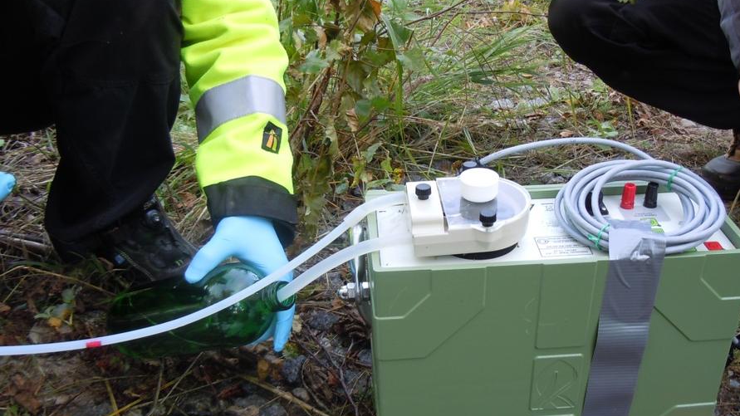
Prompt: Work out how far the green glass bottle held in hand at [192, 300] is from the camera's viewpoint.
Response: approximately 1.33 m

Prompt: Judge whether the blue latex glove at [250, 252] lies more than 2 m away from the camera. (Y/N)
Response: N

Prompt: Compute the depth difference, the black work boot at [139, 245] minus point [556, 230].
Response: approximately 0.24 m

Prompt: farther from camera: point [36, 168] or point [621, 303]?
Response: point [36, 168]

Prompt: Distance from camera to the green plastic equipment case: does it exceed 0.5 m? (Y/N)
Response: Y

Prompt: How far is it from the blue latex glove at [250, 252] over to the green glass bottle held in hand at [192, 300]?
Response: approximately 0.13 m

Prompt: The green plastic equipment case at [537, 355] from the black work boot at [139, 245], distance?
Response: approximately 0.56 m

